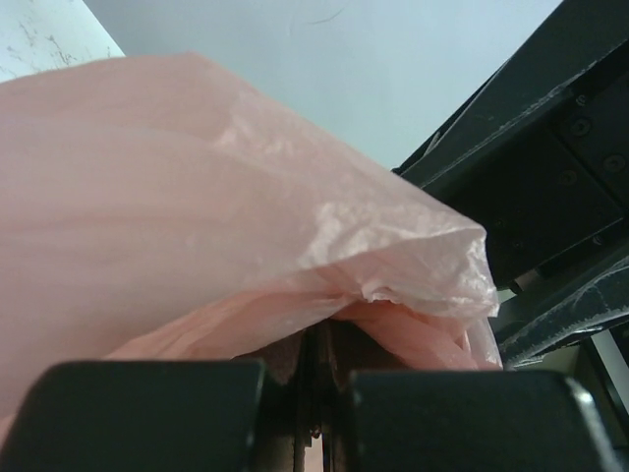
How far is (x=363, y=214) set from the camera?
8.4cm

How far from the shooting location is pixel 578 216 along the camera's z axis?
0.128m

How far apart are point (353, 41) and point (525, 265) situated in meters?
0.486

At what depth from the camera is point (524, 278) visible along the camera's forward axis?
0.142 metres

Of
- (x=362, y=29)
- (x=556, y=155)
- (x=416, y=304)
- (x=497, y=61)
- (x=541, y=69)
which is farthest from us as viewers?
(x=497, y=61)

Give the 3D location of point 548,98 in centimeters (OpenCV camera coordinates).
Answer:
(6.1, -3.7, 10.2)

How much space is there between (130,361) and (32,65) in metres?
0.390

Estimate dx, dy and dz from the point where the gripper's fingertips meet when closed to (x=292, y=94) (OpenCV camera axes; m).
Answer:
(-0.040, -0.235, 0.433)

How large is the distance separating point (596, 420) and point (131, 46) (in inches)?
23.08

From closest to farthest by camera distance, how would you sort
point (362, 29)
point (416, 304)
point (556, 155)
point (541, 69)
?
point (416, 304) → point (541, 69) → point (556, 155) → point (362, 29)

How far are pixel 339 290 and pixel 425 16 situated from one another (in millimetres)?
552

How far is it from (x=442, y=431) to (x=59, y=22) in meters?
0.469

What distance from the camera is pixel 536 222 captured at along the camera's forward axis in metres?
0.136

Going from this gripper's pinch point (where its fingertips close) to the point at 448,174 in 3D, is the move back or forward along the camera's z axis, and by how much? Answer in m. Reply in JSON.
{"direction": "back", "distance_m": 0.046}

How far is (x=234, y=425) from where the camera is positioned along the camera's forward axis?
1.22 inches

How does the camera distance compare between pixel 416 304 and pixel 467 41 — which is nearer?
pixel 416 304

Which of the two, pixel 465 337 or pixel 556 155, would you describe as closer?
pixel 465 337

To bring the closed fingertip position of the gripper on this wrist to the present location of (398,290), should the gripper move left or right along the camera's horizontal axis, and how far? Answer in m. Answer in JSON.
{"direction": "right", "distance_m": 0.018}

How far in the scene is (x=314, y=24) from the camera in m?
0.511

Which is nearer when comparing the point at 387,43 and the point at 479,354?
the point at 479,354

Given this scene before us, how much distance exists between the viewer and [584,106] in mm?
118

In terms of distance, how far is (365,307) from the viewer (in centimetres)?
8.7

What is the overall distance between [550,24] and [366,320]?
0.092m

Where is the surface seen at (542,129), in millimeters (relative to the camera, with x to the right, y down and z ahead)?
(73, -36, 126)

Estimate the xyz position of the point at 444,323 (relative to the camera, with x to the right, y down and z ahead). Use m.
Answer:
(0.027, 0.019, 0.084)

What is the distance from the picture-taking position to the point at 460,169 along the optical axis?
10.4cm

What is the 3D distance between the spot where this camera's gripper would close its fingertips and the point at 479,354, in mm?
76
